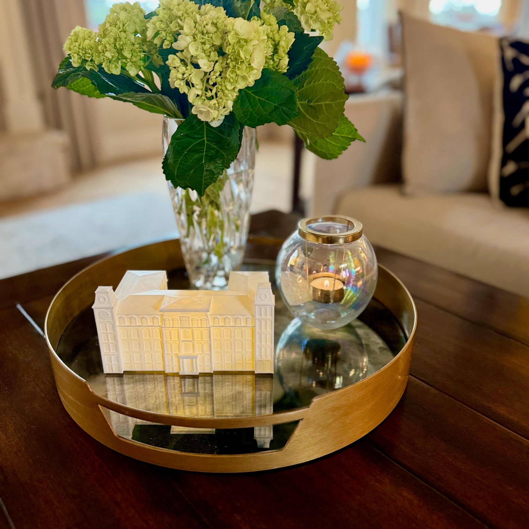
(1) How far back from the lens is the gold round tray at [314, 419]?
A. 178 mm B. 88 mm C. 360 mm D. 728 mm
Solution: D
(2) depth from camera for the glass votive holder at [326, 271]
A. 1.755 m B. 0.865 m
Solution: B
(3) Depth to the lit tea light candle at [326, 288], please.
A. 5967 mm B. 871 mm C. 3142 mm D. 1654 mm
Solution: B
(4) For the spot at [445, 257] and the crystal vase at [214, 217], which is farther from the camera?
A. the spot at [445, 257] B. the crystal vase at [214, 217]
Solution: A
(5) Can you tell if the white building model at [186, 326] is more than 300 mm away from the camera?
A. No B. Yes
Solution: B
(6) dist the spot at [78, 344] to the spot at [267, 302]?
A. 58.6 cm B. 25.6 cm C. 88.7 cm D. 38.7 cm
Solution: B
